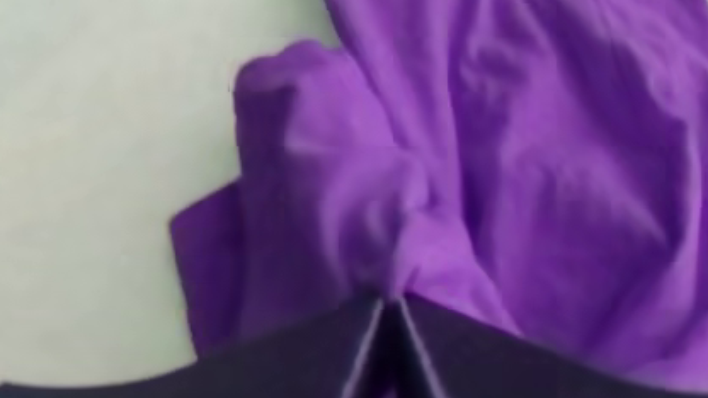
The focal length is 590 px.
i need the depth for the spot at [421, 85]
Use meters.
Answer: 0.231 m
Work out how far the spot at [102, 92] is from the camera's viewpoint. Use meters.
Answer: 0.303 m
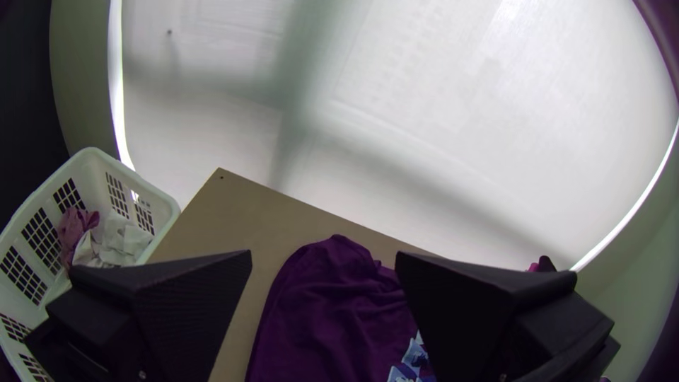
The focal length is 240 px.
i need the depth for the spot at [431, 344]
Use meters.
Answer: 0.071 m
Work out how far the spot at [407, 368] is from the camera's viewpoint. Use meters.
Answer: 0.323 m
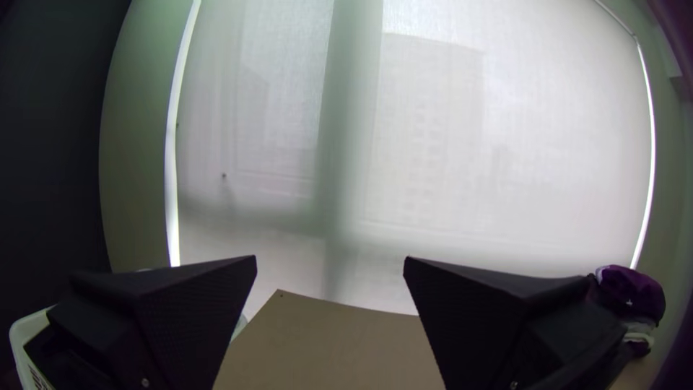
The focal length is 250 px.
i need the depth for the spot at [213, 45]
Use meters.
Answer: 0.580 m
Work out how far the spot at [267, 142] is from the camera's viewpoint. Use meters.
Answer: 0.604 m
